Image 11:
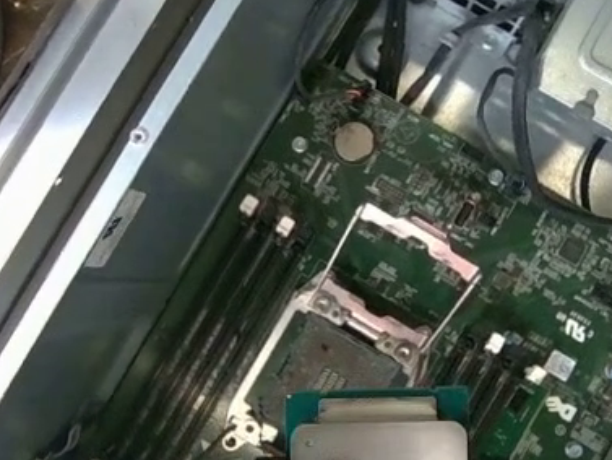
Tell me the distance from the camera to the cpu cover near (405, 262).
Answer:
32.3 centimetres
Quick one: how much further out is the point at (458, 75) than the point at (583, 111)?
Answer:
10.1 centimetres
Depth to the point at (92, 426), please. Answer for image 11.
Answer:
32.5 centimetres
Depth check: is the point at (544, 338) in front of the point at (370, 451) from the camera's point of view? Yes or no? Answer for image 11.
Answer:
No
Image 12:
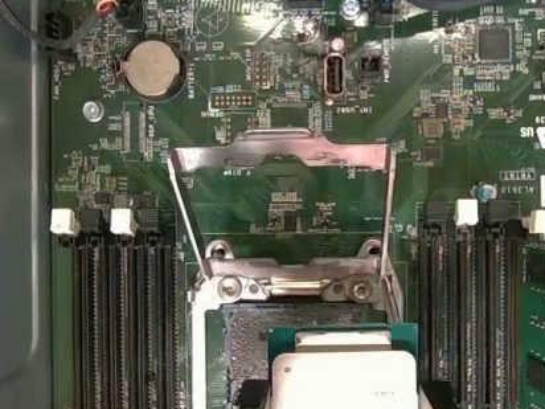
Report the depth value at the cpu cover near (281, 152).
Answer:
18.9 centimetres
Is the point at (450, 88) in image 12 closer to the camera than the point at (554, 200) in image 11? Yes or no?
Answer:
Yes
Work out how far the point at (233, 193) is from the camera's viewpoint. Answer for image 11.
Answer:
33.0 centimetres
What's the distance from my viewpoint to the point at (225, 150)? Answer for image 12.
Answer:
19.0 centimetres
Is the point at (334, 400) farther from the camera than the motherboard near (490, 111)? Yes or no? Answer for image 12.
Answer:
No
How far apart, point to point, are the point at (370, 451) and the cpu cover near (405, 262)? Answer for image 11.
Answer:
17.6 centimetres
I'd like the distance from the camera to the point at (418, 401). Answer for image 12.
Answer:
14.8 centimetres
